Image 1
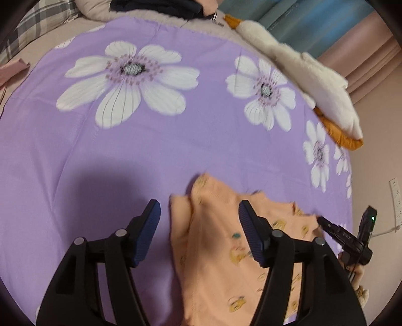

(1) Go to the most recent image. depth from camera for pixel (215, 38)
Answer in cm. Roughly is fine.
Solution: ~30 centimetres
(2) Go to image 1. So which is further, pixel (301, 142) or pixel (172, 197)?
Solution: pixel (301, 142)
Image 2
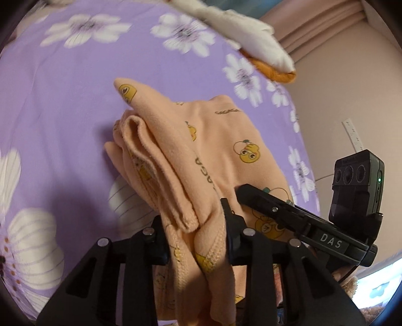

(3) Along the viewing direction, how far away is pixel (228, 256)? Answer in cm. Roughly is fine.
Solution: ~7 centimetres
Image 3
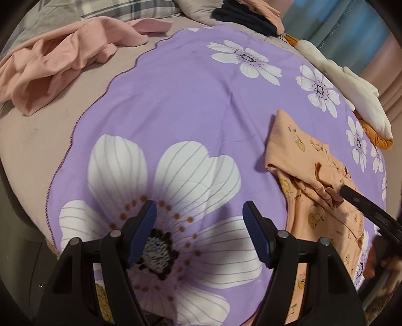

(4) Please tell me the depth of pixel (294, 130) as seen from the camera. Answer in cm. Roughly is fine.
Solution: ~22 centimetres
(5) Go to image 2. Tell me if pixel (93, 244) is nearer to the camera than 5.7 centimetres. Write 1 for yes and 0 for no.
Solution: 0
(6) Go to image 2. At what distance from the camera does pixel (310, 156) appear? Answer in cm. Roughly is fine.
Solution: ~110 centimetres
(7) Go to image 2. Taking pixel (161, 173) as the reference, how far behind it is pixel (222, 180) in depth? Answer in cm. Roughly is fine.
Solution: ~5 centimetres
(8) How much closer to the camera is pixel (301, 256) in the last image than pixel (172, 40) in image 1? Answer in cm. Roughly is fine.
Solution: 22 centimetres
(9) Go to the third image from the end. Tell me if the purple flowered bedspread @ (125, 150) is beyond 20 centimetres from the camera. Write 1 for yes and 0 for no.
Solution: 0
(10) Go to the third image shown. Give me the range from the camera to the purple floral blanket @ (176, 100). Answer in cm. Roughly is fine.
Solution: ~20 centimetres
